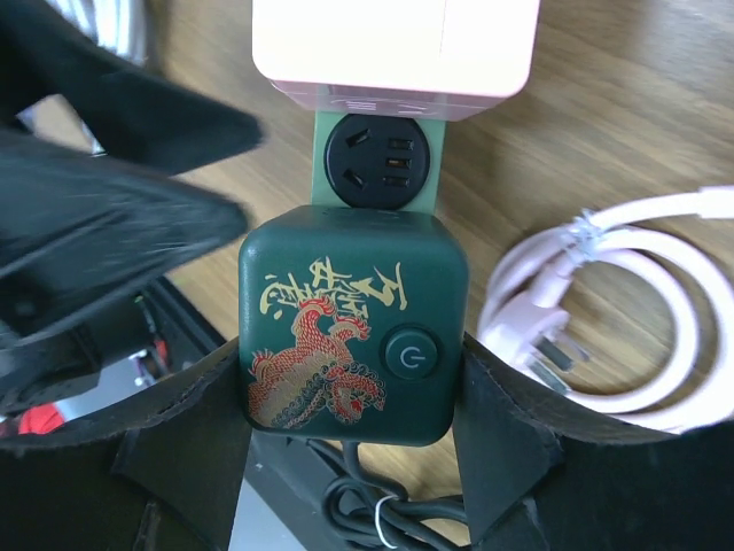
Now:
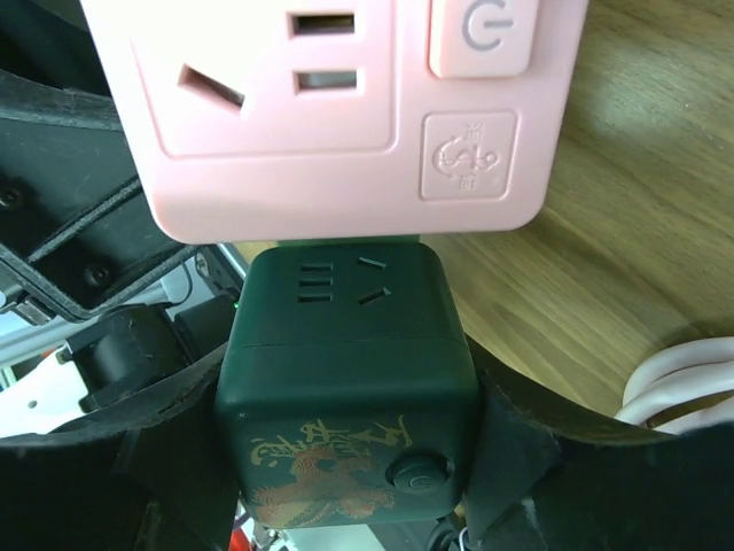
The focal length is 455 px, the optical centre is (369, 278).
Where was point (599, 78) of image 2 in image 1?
hidden
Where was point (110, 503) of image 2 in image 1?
on the gripper
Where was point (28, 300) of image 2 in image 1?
out of view
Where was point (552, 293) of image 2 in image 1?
hidden
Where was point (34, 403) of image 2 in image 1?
out of view
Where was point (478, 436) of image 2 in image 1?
on the gripper
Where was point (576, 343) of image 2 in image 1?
hidden
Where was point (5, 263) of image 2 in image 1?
out of view
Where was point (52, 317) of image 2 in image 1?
out of view
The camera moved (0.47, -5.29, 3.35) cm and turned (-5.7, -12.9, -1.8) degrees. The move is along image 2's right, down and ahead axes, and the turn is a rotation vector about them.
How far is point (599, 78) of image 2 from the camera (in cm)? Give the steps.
In image 1: hidden, so can't triangulate
Depth ≈ 13.5 cm
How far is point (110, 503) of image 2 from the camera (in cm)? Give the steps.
In image 1: it moves with the camera, so can't triangulate
Depth ≈ 6.2 cm
